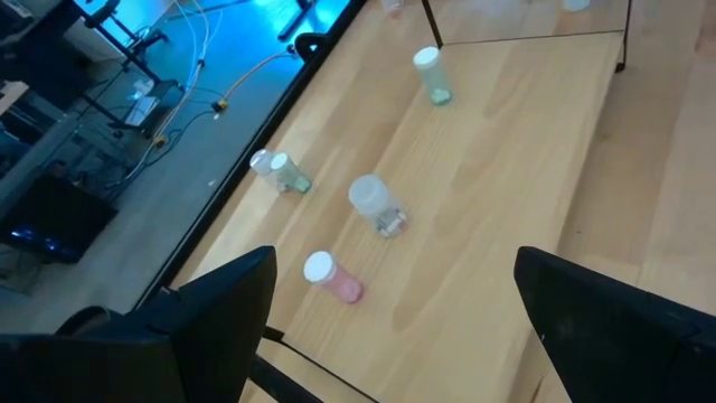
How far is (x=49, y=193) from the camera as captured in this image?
250.2 centimetres

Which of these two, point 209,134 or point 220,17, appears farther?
point 220,17

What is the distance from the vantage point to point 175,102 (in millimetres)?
3252

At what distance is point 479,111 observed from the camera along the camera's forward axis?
1.257 ft

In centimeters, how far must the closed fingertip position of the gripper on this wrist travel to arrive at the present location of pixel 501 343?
19.3

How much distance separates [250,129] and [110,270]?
4.164 feet

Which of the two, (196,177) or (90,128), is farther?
(90,128)

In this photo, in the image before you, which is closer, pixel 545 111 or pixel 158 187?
pixel 545 111

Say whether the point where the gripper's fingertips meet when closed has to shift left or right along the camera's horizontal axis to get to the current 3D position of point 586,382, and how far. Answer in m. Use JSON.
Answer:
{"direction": "right", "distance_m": 0.039}

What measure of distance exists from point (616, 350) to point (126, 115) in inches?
155.30

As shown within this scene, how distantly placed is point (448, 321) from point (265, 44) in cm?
322.9

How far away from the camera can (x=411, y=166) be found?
0.386 meters

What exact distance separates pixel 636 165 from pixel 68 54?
180.72 inches

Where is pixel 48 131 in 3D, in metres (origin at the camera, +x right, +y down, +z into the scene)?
(-2.358, -0.559, 2.703)

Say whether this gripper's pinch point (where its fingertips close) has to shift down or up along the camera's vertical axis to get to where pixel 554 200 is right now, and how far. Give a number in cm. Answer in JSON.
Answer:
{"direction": "up", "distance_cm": 2.3}

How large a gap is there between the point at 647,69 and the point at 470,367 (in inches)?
14.06

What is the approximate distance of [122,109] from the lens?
3.333m

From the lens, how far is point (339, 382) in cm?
30.0

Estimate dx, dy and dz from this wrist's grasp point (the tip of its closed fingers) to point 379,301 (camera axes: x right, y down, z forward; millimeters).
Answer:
(6, 66, 211)

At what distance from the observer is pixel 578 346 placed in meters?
0.079

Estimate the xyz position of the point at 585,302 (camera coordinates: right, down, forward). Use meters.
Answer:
(0.048, 0.021, 0.076)

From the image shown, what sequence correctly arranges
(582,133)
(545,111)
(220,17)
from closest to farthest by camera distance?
(582,133) < (545,111) < (220,17)

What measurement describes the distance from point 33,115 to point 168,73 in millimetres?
1180

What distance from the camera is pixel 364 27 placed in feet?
2.233

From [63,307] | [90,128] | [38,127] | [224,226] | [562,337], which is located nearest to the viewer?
[562,337]

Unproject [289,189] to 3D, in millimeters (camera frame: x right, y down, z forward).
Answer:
(-104, -23, 523)

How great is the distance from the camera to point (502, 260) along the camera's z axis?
0.291 meters
